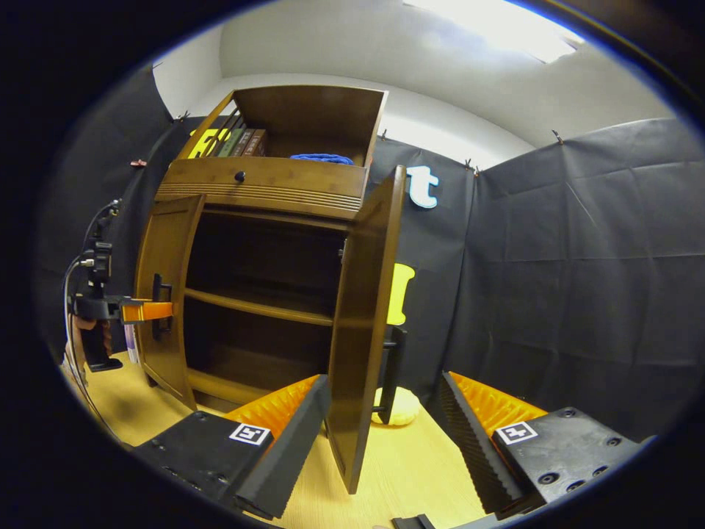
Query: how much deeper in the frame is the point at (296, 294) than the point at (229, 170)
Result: about 0.320 metres
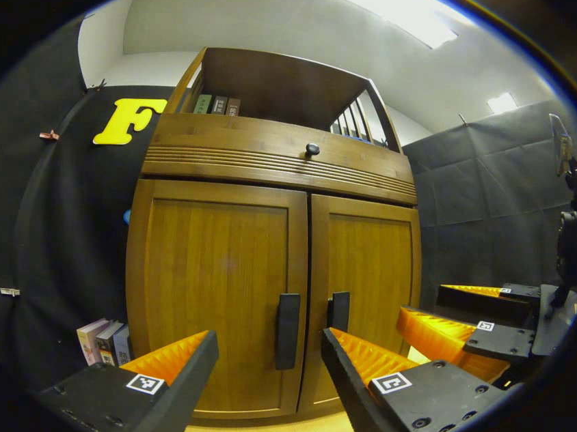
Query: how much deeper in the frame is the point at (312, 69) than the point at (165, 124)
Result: about 0.286 metres
